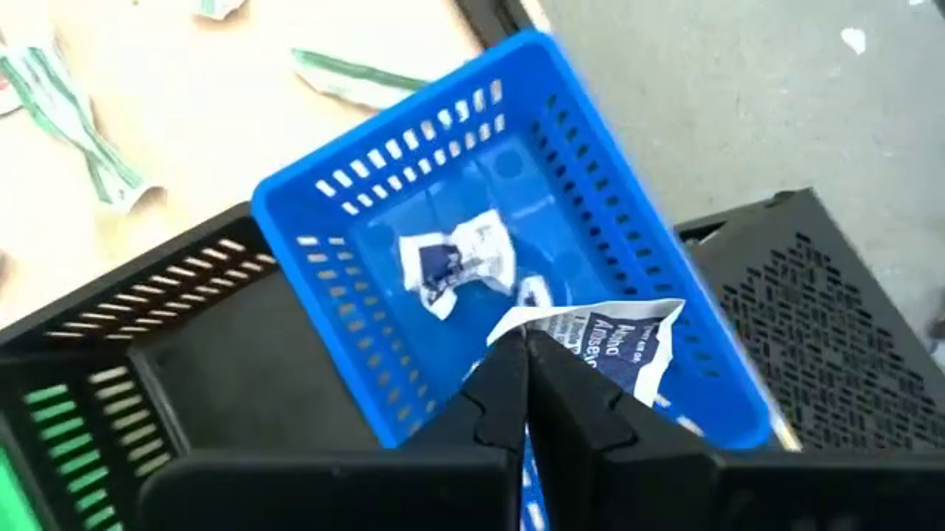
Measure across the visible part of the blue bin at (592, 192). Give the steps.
True size ≈ 11.2 cm
Edge pixels: (358, 403), (664, 224)
Apparent size = √((664 - 358)² + (403 - 224)²) = 355 px
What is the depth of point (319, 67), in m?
0.211
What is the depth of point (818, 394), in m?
0.486
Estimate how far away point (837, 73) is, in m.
0.929
